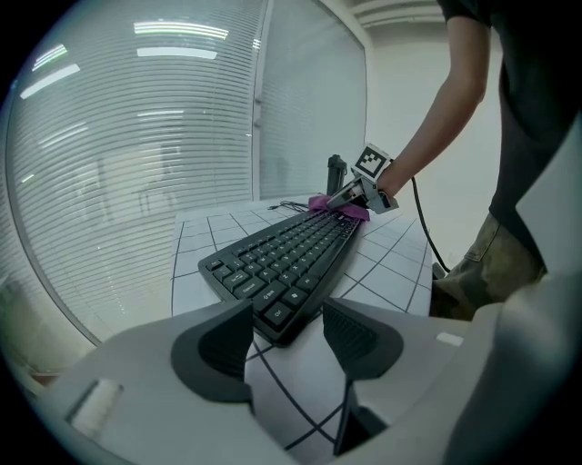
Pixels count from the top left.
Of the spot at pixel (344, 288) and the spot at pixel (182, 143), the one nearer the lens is the spot at pixel (344, 288).
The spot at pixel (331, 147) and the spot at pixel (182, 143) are 84.3 centimeters apart.
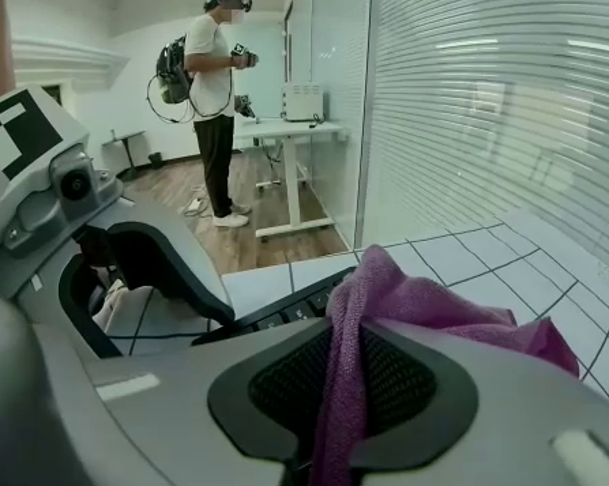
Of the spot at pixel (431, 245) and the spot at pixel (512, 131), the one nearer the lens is the spot at pixel (431, 245).
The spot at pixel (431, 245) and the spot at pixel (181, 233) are 24.1 centimeters apart.
